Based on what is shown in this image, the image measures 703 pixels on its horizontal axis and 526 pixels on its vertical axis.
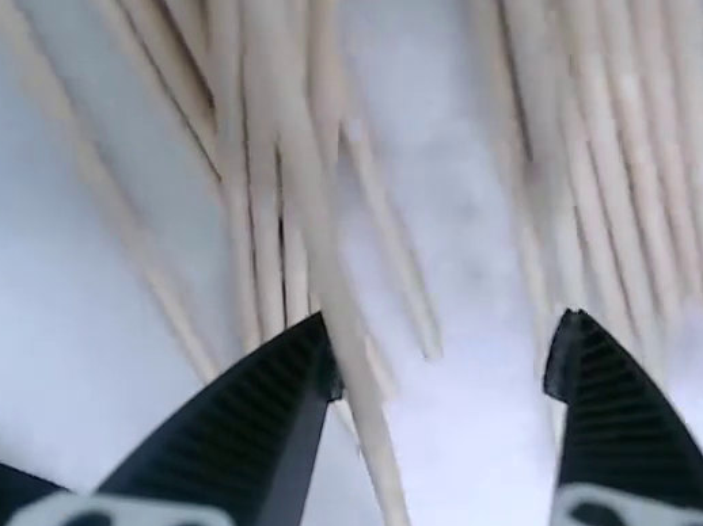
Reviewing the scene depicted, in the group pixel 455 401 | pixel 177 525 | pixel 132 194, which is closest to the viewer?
pixel 177 525

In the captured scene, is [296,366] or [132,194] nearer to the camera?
[296,366]

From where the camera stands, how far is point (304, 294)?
6.32 inches

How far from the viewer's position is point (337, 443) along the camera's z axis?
21.1 cm

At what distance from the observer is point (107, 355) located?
0.19 metres

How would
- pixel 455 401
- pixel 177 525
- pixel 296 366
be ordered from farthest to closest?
pixel 455 401, pixel 296 366, pixel 177 525

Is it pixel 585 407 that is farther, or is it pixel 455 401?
pixel 455 401

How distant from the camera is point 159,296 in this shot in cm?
17.3

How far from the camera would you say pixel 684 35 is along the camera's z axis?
0.12 metres

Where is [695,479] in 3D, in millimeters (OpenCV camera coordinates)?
(46, 29, 82)

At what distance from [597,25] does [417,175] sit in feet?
0.16

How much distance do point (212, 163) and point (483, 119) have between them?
6.2cm

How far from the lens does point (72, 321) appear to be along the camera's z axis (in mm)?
185

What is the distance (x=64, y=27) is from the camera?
12.7 centimetres

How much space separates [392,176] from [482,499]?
0.14m

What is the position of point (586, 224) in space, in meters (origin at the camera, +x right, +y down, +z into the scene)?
(0.056, -0.009, 0.145)

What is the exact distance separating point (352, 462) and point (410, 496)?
2.9 cm

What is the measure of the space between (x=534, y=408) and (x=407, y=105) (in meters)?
0.11

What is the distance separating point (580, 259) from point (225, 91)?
0.09 metres

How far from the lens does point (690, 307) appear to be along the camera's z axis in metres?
0.16

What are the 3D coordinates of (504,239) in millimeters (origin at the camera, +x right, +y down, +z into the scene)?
(38, -6, 151)

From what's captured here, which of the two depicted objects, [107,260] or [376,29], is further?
[107,260]

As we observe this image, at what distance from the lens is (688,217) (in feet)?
0.46
